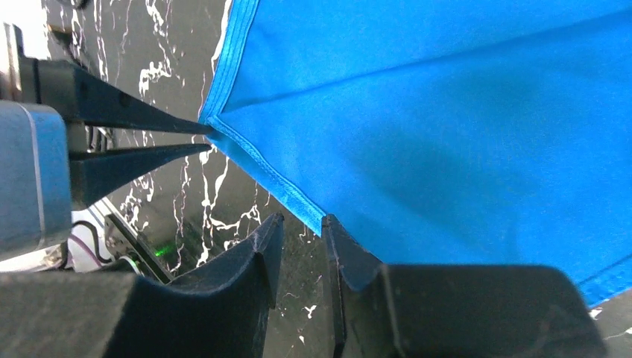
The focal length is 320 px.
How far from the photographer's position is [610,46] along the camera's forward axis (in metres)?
0.116

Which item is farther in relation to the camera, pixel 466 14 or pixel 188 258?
pixel 188 258

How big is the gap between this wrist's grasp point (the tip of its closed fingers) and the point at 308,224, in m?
0.076

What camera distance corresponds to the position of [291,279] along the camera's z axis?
25.9 cm

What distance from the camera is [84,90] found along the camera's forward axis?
13.7 centimetres

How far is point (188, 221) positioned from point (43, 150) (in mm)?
257

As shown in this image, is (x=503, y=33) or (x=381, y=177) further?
(x=381, y=177)

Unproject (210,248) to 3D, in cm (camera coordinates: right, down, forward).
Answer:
(-10.6, 6.6, 32.1)

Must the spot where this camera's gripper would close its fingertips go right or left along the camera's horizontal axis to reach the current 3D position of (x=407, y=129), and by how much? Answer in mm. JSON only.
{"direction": "right", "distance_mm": 56}

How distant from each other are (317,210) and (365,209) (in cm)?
3.4

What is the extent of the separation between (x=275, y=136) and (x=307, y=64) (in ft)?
0.173

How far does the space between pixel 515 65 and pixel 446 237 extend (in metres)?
0.090

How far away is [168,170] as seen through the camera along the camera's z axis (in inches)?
13.03

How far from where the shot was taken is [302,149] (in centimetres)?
21.4

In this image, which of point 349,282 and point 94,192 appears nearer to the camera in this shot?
point 349,282

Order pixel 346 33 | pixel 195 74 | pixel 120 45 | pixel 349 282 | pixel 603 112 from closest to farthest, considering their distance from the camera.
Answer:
pixel 349 282 → pixel 603 112 → pixel 346 33 → pixel 195 74 → pixel 120 45

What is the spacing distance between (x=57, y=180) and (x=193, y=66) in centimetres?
20.0

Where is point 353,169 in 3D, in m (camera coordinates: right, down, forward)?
(0.022, -0.008, 0.197)

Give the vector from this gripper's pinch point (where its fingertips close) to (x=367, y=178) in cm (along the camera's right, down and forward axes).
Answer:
(3.8, -2.0, 4.4)

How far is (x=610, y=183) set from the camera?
12.7cm

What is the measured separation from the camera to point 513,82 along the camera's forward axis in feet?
0.454

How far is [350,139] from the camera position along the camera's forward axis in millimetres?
193

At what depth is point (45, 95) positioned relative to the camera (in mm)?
125

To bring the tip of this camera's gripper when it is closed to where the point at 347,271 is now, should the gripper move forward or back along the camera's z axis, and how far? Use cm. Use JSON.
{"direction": "back", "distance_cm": 7.0}

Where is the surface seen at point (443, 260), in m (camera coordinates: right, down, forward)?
(0.070, 0.043, 0.178)

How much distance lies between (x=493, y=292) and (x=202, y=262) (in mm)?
342

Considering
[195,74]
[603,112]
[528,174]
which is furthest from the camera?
[195,74]
